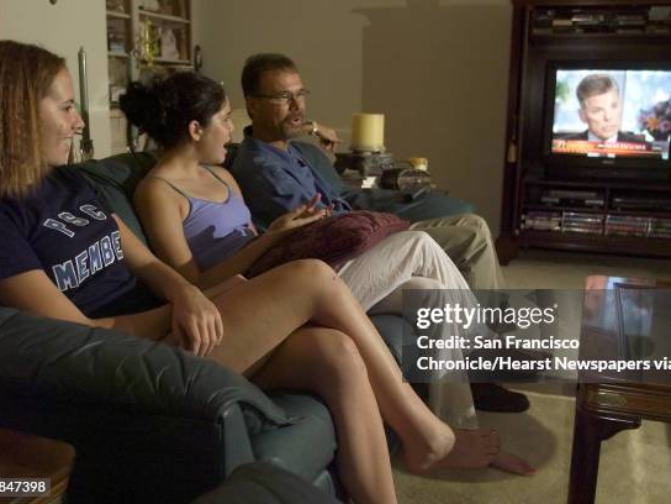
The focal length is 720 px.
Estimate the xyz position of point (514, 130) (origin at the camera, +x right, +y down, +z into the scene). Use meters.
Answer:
(1.01, -0.68, 4.07)

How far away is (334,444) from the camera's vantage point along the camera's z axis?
1.37 m

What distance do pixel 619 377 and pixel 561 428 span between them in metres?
0.68

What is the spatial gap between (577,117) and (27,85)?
335 cm

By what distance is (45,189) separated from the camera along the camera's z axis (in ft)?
4.76

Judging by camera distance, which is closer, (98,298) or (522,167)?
(98,298)

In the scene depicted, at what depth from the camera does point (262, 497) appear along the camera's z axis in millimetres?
784

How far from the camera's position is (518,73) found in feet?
13.2

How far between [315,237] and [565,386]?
3.73 ft

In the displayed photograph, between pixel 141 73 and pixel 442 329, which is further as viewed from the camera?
pixel 141 73

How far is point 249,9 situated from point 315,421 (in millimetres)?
4267

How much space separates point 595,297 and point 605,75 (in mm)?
2357

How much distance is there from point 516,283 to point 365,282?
2084mm

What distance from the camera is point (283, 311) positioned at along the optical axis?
1437 mm

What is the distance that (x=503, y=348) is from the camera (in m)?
2.42

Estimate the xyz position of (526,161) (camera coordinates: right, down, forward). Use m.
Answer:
(1.16, -0.55, 4.39)

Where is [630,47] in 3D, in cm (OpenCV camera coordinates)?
(170, -118, 417)

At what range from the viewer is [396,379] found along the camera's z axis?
1505 millimetres

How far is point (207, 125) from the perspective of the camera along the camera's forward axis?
198cm

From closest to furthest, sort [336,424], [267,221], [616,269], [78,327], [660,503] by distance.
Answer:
1. [78,327]
2. [336,424]
3. [660,503]
4. [267,221]
5. [616,269]

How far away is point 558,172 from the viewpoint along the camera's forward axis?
13.9 ft

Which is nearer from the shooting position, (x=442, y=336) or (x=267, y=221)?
(x=442, y=336)

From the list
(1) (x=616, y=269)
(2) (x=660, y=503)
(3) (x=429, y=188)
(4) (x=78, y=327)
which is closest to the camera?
(4) (x=78, y=327)
